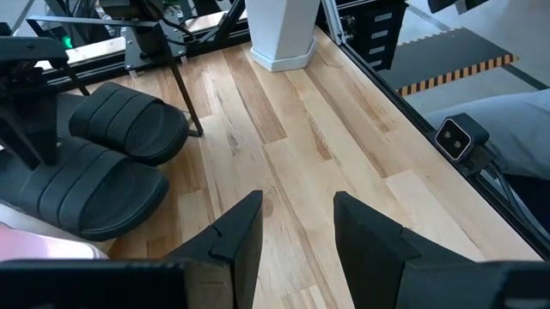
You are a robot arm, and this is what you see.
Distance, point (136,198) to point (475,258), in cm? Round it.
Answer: 38
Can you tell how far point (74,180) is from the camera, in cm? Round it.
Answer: 29
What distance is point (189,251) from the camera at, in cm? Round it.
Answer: 6
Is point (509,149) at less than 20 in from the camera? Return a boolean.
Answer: False
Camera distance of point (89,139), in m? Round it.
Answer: 0.34
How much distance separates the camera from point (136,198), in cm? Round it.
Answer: 30
